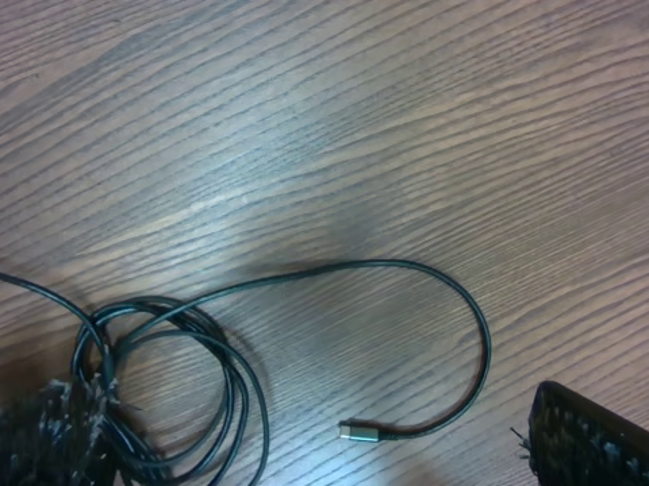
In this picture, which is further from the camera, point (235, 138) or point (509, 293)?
point (509, 293)

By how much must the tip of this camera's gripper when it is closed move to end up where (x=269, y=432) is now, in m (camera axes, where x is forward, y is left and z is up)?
(0.224, 0.039, -0.104)

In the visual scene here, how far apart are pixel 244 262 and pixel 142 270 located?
0.070 m

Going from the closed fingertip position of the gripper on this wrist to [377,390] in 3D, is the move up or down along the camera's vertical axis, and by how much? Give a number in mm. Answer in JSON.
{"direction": "down", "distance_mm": 75}

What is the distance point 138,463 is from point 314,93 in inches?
11.24

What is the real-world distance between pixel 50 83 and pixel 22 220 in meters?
0.094

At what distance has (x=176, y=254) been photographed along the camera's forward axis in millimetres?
302

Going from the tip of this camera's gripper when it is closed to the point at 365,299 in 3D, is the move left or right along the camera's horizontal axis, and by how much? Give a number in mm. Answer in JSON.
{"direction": "right", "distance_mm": 31}

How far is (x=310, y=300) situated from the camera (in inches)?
12.38

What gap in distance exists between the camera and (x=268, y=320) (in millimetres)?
312

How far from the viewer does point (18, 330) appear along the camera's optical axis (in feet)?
0.968

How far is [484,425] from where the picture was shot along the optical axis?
33.6cm

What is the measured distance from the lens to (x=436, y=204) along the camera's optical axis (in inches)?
12.53

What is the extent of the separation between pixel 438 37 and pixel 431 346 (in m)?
0.223

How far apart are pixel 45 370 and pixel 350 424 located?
0.718ft

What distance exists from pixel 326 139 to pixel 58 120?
0.589 feet

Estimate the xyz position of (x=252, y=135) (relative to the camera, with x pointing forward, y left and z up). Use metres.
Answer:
(0.301, 0.050, 0.074)

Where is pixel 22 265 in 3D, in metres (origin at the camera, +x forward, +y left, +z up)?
(0.292, 0.204, -0.015)

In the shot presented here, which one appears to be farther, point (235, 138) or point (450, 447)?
point (450, 447)

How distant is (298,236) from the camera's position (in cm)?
31.0

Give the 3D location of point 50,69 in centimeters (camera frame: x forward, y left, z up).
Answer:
(28.5, 18.1, 11.5)

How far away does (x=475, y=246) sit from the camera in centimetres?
32.4

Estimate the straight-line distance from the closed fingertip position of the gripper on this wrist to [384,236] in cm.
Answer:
22.9

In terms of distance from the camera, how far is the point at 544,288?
332 millimetres

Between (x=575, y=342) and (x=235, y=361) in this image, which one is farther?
(x=575, y=342)
